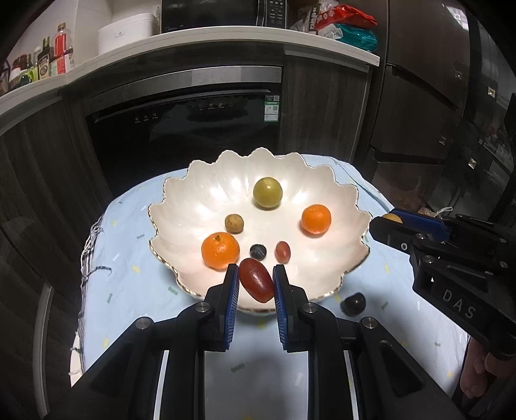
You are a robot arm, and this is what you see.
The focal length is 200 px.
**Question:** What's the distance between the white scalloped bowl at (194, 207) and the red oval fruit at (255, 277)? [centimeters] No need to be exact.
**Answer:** 21 cm

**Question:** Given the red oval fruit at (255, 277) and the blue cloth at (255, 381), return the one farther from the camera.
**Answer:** The blue cloth

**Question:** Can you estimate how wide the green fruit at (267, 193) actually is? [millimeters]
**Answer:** 46 mm

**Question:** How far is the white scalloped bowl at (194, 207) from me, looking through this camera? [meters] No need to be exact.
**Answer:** 0.29 m

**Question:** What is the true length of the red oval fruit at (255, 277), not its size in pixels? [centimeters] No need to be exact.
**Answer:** 3 cm

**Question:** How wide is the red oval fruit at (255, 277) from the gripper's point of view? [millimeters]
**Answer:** 17 mm

